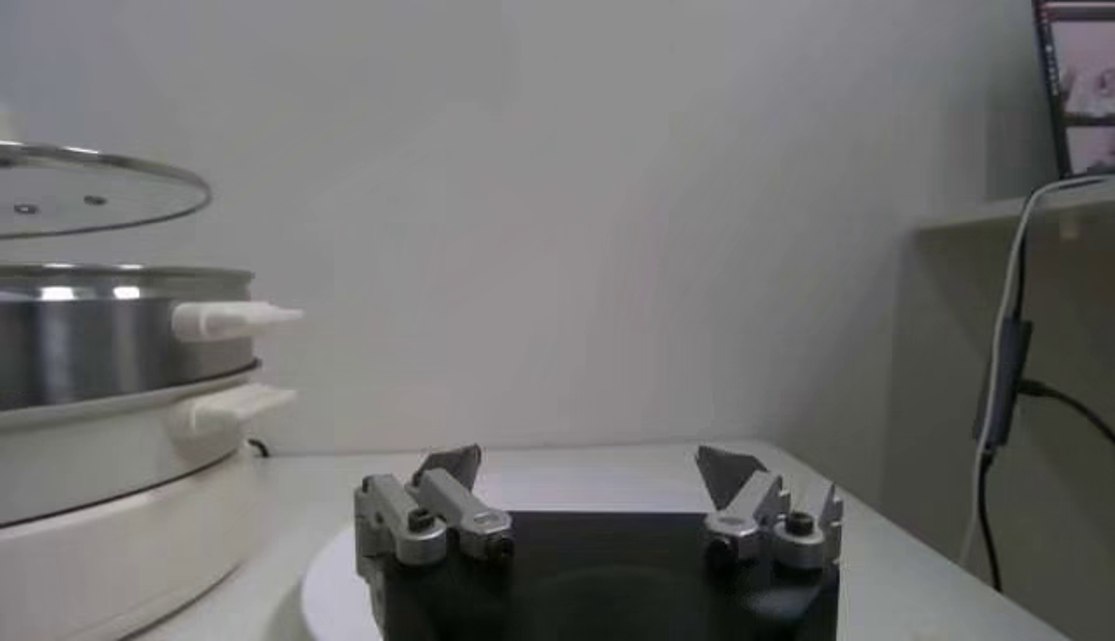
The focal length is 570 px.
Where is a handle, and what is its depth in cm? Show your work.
Position in the image: (227, 319)
Endpoints: (173, 321), (290, 321)
Apparent size = 290 - 173 = 117 px
Physical size ~ 7.3 cm
Depth = focal length * physical size / apparent size = 570 * 7.3 / 117 = 35.6 cm
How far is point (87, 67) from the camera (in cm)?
66.1
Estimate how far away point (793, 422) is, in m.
0.758
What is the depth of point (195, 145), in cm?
67.7
